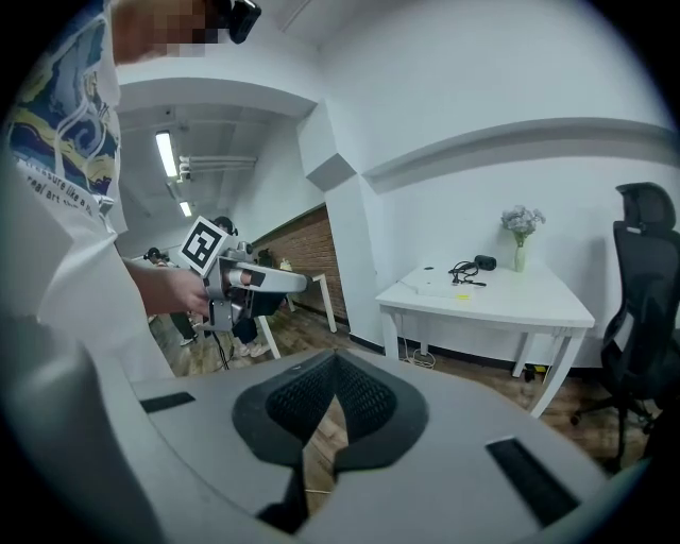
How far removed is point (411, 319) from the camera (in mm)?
1306

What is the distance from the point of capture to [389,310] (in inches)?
29.19

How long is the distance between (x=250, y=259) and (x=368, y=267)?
3.669 ft

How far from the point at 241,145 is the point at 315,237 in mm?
2757

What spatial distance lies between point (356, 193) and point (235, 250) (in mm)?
1178

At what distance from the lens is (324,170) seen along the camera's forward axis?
47.43 inches

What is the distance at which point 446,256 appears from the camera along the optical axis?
1002 mm

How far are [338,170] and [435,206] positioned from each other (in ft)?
2.578

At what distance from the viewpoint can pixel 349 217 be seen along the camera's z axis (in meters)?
1.329

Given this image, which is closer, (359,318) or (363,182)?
(363,182)

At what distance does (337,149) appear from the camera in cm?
101.0

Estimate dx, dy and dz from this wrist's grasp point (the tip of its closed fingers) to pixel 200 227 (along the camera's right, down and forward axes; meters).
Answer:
(-0.194, -0.112, 0.077)

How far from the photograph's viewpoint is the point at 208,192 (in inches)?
152.49

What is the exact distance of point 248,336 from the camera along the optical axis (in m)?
1.544

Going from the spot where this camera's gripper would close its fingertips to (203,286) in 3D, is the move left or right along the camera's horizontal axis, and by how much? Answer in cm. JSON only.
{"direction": "left", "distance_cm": 17.9}

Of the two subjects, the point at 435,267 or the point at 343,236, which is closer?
the point at 435,267

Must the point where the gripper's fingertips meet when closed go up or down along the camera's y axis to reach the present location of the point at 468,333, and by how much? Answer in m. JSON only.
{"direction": "down", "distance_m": 0.427}

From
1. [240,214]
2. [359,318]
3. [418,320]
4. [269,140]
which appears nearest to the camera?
[418,320]

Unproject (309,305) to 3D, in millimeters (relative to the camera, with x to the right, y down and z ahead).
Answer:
(-526, 627, 2691)

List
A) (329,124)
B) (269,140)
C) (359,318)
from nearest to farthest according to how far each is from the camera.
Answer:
(329,124)
(359,318)
(269,140)

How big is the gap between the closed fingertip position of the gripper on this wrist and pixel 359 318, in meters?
1.529

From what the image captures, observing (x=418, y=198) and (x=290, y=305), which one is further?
(x=290, y=305)

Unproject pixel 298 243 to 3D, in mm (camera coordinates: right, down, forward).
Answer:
(-676, -402, 2500)

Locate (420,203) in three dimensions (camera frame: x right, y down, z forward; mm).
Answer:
(579, -476, 1050)

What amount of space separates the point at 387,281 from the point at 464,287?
783mm

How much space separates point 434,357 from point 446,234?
1.018 m

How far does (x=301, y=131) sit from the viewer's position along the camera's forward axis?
122.2cm
